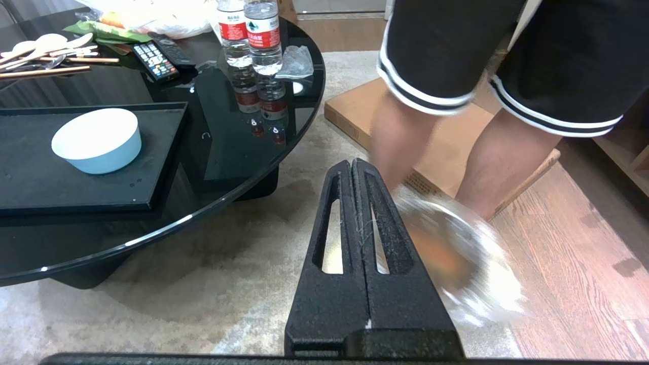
[request] Judge whether the dish lies more than 300 millimetres away from the camera.
[reply] yep
[request] Locate the black tray with one point.
[reply] column 30, row 183
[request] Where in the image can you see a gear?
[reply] no gear in this image
